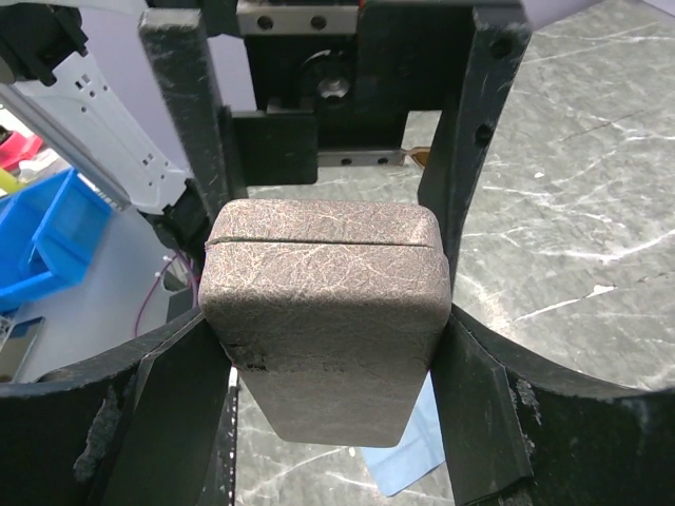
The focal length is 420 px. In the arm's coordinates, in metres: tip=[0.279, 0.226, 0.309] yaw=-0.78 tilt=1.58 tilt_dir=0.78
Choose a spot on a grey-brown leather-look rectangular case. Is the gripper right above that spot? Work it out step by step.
Grey-brown leather-look rectangular case: pixel (324, 295)
Spot straight below the gripper: (330, 302)
Offset right in the picture ≈ 0.015 m
Offset up in the picture ≈ -0.026 m
Picture right, in the arm's axes = (cos(yaw), sin(yaw)) = (cos(-0.78), sin(-0.78)) = (0.711, -0.703)
Picture up, in the arm's axes = (-sin(yaw), cos(yaw)) = (0.703, 0.711)
Move = offset right × picture right + offset up × picture up = 0.015 × (0.711, -0.703) + (-0.026) × (0.703, 0.711) = (-0.008, -0.029) m
New position = tip + move = (0.279, 0.226) + (-0.008, -0.029) = (0.271, 0.197) m
Distance to move = √((-0.008)² + (-0.029)²) = 0.030 m
Lined up (within 0.02 m)? 0.030 ≥ 0.02, so no
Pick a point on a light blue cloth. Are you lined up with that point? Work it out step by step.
Light blue cloth: pixel (397, 466)
Spot straight below the gripper: (330, 302)
Offset right in the picture ≈ -0.056 m (measured in the arm's xy plane; from this camera angle, the point appears right of the landing spot)
Offset up in the picture ≈ 0.014 m (measured in the arm's xy plane; from this camera angle, the point appears below the landing spot)
Picture right, in the arm's axes = (cos(yaw), sin(yaw)) = (cos(-0.78), sin(-0.78)) = (0.711, -0.703)
Picture up, in the arm's axes = (-sin(yaw), cos(yaw)) = (0.703, 0.711)
Move = offset right × picture right + offset up × picture up = -0.056 × (0.711, -0.703) + 0.014 × (0.703, 0.711) = (-0.030, 0.049) m
New position = tip + move = (0.279, 0.226) + (-0.030, 0.049) = (0.249, 0.275) m
Distance to move = √((-0.030)² + 0.049²) = 0.057 m
Lined up (within 0.02 m)? 0.057 ≥ 0.02, so no
